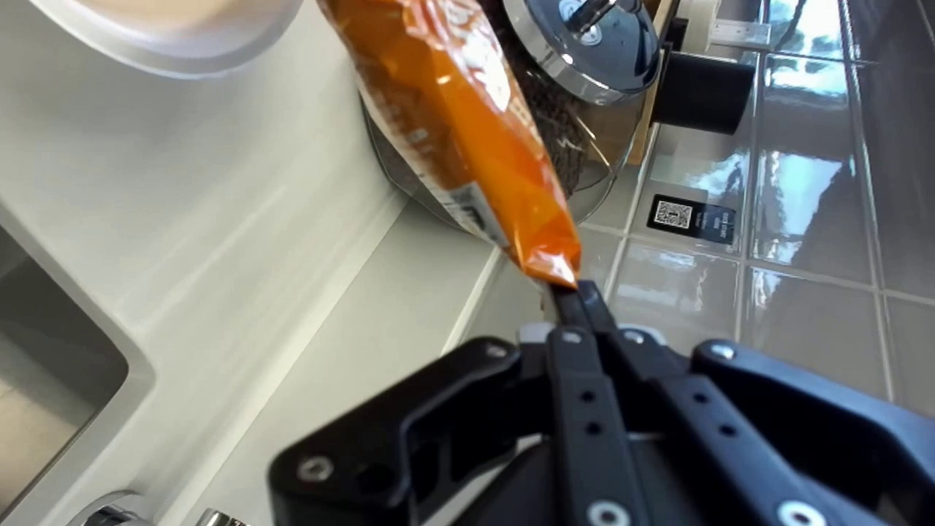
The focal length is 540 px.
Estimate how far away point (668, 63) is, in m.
0.505
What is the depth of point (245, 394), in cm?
36.4
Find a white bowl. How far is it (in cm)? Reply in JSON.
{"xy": [183, 70], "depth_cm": 18.8}
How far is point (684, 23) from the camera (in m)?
0.556
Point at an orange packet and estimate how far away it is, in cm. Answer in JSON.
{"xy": [468, 146], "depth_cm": 13.5}
